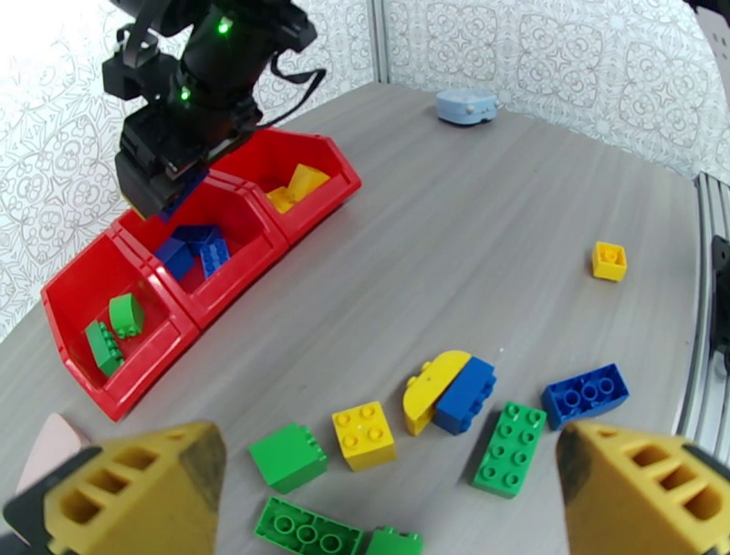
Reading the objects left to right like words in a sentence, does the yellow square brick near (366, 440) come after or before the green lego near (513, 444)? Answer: before
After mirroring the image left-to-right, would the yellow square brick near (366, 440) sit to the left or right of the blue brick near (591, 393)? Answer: right
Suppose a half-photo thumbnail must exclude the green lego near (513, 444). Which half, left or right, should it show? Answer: left
